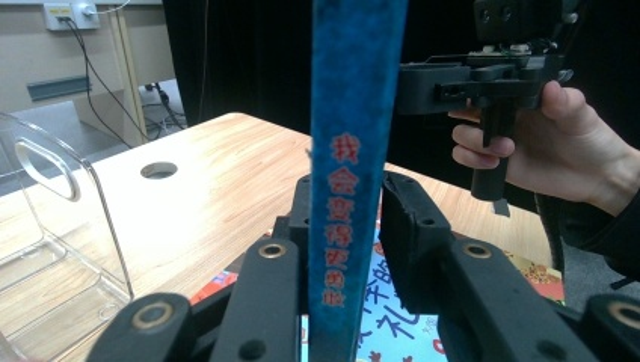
Q1. What's farther from the viewpoint: the rack seen at (52, 227) or the wooden table seen at (227, 165)? Reply in plain English.
A1. The more distant is the wooden table.

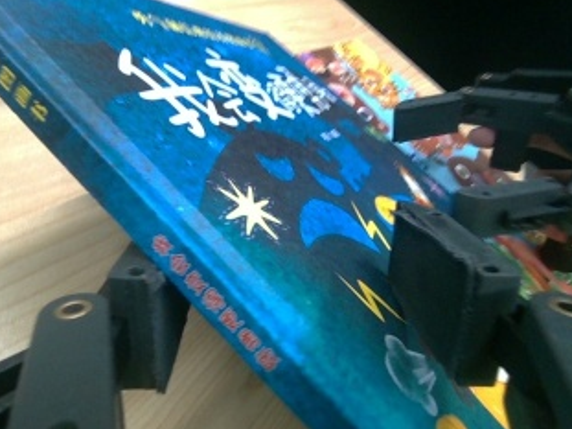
Q2. What's farther from the viewpoint: the spot at (30, 363) or the cover seen at (247, 175)? Reply in plain English.
A2. The more distant is the cover seen at (247, 175).

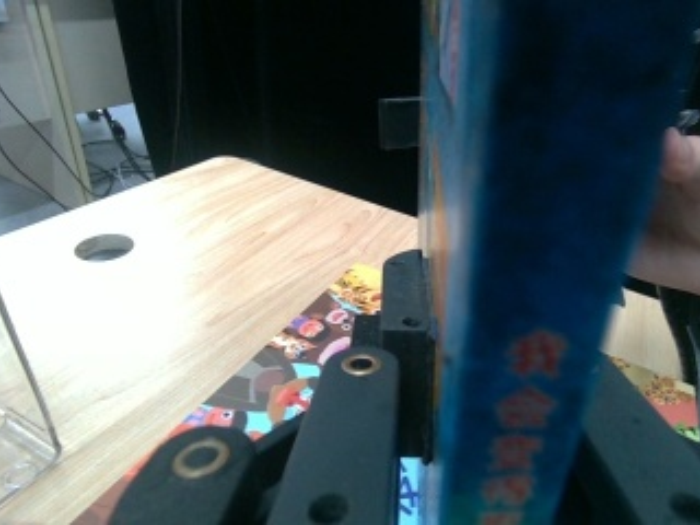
Q3. What's farther from the viewpoint: the spot at (252, 248) or the book seen at (543, 272)? Reply in plain English.
A3. The more distant is the spot at (252, 248).

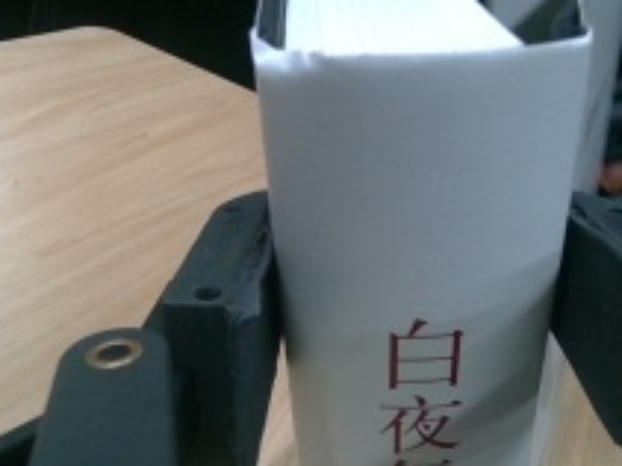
Q4. What's farther from the viewpoint: the book seen at (420, 296) or the spot at (204, 60)? Reply in plain English.
A4. The more distant is the spot at (204, 60).

